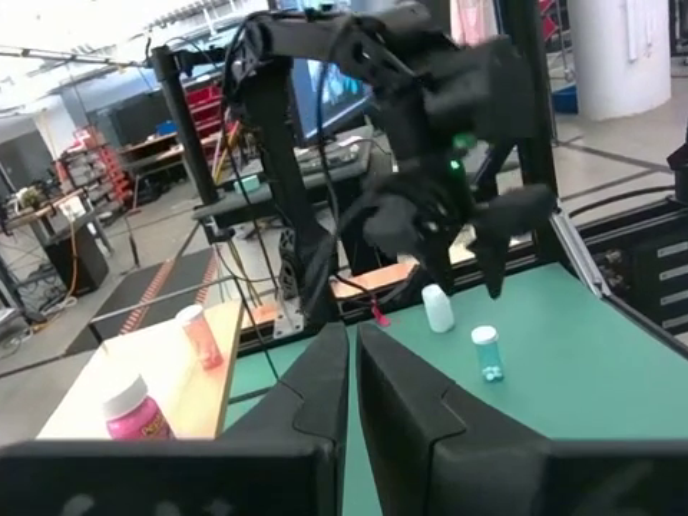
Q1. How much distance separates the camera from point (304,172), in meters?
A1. Depth: 1.17 m.

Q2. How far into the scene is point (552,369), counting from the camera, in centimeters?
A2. The depth is 53 cm.

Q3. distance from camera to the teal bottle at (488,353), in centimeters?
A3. It's 54 cm away.

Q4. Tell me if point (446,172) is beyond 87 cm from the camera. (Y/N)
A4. N

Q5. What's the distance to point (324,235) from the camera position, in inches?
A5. Roughly 27 in from the viewpoint.

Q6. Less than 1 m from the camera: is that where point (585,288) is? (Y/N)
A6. Y

